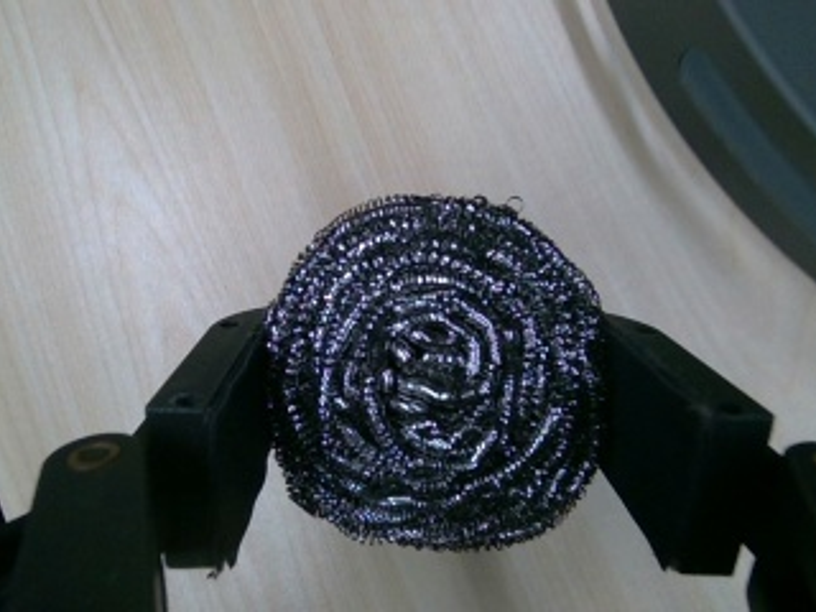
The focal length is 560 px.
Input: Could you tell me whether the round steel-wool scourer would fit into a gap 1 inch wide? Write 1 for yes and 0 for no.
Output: 0
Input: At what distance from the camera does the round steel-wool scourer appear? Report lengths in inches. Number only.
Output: 2.8
